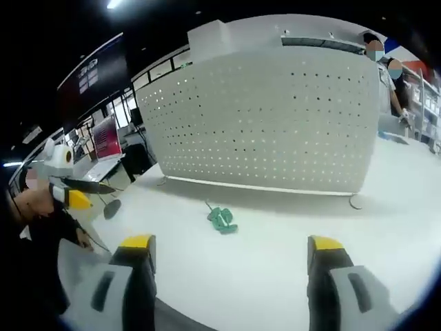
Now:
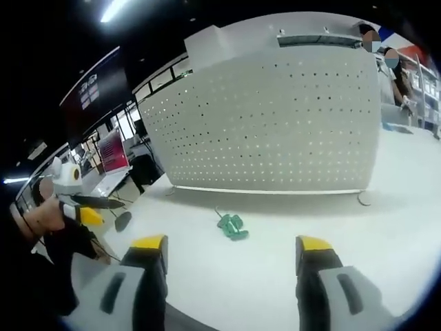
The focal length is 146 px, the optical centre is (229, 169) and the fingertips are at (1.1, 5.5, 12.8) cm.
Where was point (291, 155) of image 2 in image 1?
[286, 153]
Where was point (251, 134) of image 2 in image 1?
[247, 128]
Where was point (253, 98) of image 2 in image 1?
[252, 93]
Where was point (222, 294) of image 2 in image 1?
[211, 288]
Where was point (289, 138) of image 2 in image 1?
[286, 135]
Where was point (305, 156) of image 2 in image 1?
[300, 155]
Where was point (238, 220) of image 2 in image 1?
[228, 214]
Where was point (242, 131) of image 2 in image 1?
[238, 125]
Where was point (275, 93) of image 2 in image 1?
[275, 90]
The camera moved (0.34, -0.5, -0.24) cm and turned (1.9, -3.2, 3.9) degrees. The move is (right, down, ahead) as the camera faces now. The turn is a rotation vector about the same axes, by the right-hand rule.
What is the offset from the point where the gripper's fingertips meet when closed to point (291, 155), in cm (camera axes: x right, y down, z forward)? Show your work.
Same point in image 1: (286, 153)
Lens distortion: small
Corrected for the turn = (286, 153) rotated by (-1.9, 3.2, -3.9) degrees = (294, 153)
Parallax in x = 294 − 291 = 3 px, too small to triangulate
Estimated depth ≈ 32.9 cm
Right of the camera ≈ 15.0 cm
Down from the camera ≈ -3.4 cm
Offset = (right, down, depth) − fingertips = (15.0, -3.4, 32.9) − (1.1, 5.5, 12.8) = (13.9, -8.9, 20.1) cm
Between the fingers? no
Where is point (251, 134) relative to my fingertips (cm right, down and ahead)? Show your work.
Same point in image 1: (247, 128)
Lens distortion: small
Corrected for the turn = (247, 128) rotated by (-1.9, 3.2, -3.9) degrees = (252, 131)
Parallax in y = 131 − 134 = -3 px, too small to triangulate
Estimated depth ≈ 34.1 cm
Right of the camera ≈ 5.2 cm
Down from the camera ≈ -8.5 cm
Offset = (right, down, depth) − fingertips = (5.2, -8.5, 34.1) − (1.1, 5.5, 12.8) = (4.1, -14.0, 21.3) cm
Between the fingers? no
